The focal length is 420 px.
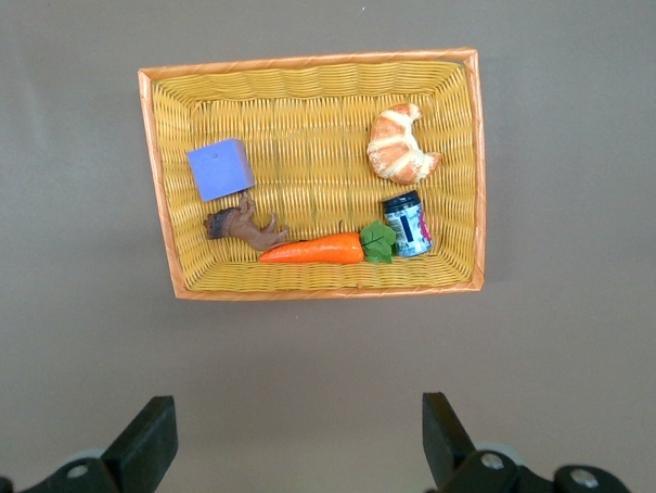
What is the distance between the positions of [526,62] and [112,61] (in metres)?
0.535

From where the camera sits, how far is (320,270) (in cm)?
55.1

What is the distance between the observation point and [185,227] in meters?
0.539

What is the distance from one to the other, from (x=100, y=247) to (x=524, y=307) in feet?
1.963

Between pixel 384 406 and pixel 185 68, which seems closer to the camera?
pixel 185 68

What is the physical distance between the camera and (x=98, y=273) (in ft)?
1.961

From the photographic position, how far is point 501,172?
1.789 ft

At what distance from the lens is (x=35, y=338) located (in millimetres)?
618

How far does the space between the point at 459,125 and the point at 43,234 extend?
583 millimetres

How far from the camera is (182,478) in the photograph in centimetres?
64.2

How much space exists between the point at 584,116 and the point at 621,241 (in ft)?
0.565

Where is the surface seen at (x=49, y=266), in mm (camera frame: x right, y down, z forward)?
(-402, 29, 600)

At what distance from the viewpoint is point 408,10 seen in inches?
20.46

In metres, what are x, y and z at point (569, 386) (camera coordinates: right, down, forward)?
(0.343, 0.198, 0.589)

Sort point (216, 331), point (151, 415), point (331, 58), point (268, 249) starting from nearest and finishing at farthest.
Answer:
point (151, 415) → point (331, 58) → point (268, 249) → point (216, 331)

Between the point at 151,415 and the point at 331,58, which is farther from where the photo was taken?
the point at 331,58

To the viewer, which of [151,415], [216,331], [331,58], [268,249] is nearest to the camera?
[151,415]

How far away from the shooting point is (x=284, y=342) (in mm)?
597

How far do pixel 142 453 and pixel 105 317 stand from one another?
55.8cm

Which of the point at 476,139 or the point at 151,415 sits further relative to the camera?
the point at 476,139

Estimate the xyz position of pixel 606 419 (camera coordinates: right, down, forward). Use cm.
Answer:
(39.9, 24.8, 59.4)

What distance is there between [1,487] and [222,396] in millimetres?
550

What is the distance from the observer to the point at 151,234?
23.02 inches
